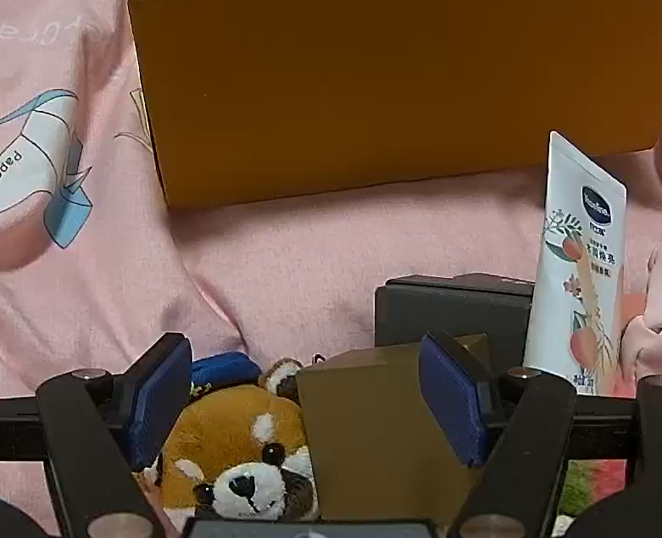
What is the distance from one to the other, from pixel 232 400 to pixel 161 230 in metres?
0.11

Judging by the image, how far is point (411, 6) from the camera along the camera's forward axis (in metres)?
0.25

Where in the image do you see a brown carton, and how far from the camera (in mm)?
(381, 434), 215 mm

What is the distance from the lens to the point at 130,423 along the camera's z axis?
99 mm

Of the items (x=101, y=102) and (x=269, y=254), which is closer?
(x=269, y=254)

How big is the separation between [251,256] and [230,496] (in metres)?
0.12

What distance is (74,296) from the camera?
10.47 inches

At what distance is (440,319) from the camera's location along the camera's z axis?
9.76 inches

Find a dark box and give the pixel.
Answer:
[440, 307]

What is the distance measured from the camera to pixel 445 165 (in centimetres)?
32.2

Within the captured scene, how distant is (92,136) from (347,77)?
17.6cm

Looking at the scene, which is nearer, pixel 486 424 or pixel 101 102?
pixel 486 424

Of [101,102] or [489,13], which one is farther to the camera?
[101,102]

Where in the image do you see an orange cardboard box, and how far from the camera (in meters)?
(408, 87), 0.284 meters

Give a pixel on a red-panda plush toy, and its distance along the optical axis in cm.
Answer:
(241, 457), 21.4 cm

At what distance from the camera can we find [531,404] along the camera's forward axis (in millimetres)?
93

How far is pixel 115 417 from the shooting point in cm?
9.8

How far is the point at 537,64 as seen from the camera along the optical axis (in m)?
0.29

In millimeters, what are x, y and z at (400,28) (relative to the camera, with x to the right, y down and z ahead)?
(31, -104, 261)

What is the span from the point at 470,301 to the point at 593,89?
14.9cm

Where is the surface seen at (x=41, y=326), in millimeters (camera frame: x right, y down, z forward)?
(-119, 26, 244)
